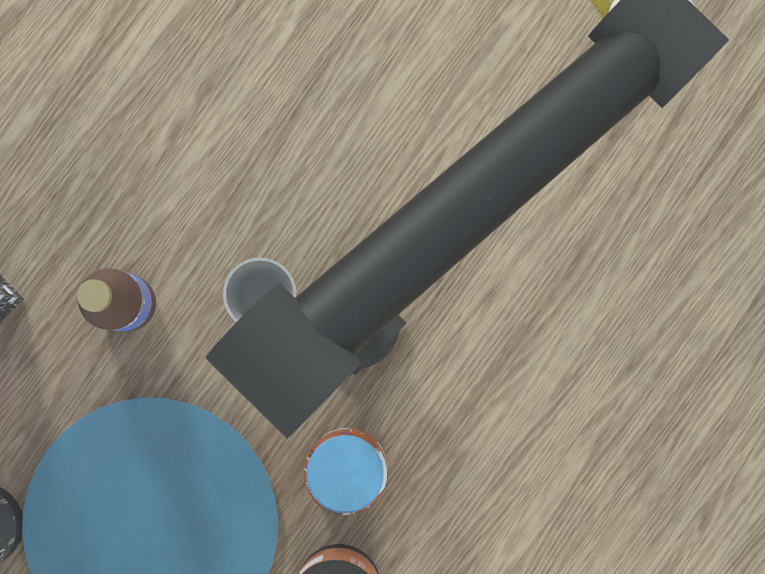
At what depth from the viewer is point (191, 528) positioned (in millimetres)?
1939

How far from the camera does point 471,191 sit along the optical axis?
1302 millimetres

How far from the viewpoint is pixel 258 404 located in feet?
4.097

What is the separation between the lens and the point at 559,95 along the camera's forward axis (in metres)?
1.342

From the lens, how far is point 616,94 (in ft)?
4.435

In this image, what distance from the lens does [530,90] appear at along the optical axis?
196.1 centimetres

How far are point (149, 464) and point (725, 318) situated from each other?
0.624 metres

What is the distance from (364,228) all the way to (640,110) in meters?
0.316

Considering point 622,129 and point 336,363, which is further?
point 622,129

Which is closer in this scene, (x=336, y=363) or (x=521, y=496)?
(x=336, y=363)

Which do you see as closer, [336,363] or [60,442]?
[336,363]

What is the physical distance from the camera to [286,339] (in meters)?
1.234

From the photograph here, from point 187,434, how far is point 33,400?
0.547ft

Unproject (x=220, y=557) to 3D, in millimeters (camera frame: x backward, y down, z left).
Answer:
(-1937, 282, 169)

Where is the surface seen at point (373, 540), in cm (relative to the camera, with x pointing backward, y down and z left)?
(-194.3, 26.5, 0.9)

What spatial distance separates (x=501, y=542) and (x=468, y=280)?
0.905 ft

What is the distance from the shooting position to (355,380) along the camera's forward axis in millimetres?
1949
